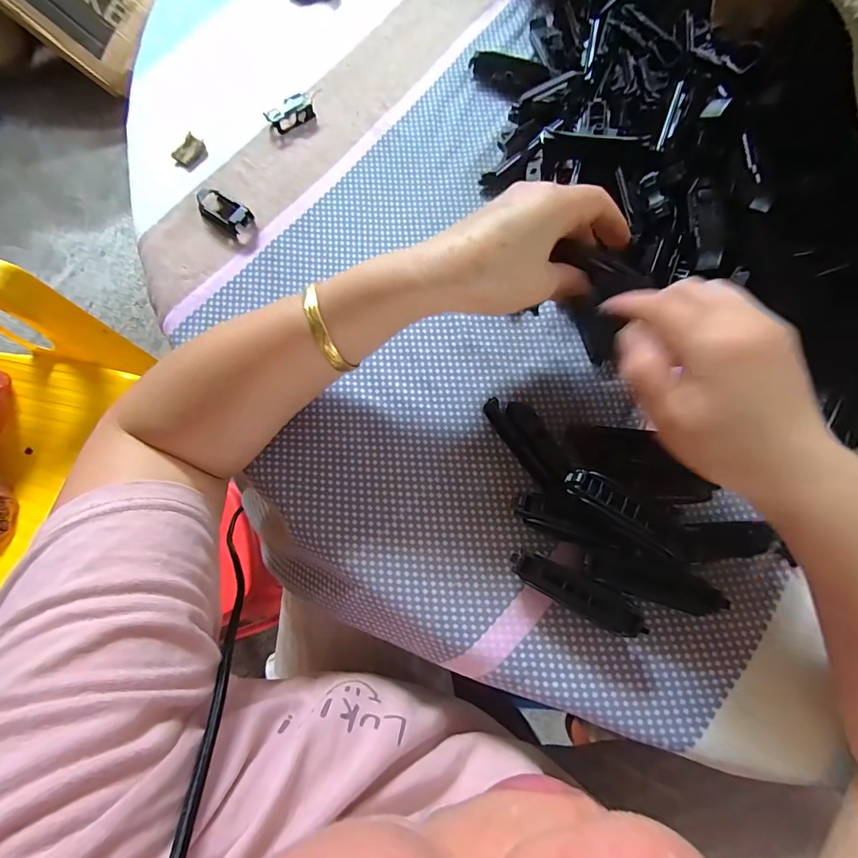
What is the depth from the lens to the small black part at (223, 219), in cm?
33.6
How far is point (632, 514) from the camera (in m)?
0.23
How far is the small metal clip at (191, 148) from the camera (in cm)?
35.5
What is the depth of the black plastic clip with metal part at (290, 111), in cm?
36.0
